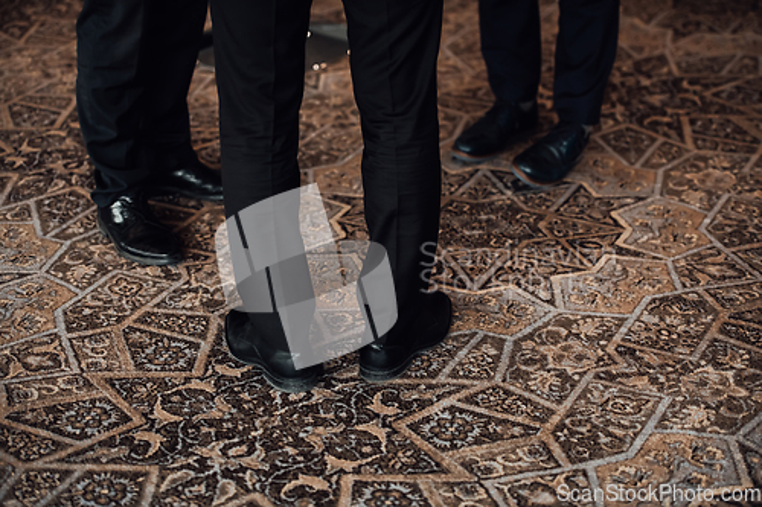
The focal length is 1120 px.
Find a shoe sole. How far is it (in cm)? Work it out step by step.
Pixel: (268, 375)
Edge pixels: (226, 341), (308, 390)
Span in the image = √((308 − 226)² + (390 − 341)²) = 96 px
Physical span ≈ 21.5 cm
Distance from the camera = focal length × physical span ÷ span in the image = 1120 × 21.5 ÷ 96 = 250.8 cm
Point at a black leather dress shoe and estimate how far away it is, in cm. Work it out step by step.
Pixel: (268, 350)
Edge pixels: (227, 314), (310, 389)
Span in the image = √((310 − 227)² + (389 − 314)²) = 112 px
Physical span ≈ 25.0 cm
Distance from the camera = focal length × physical span ÷ span in the image = 1120 × 25.0 ÷ 112 = 250.0 cm
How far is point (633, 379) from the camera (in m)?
2.572
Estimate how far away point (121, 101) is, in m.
2.867
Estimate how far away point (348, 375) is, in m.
2.583
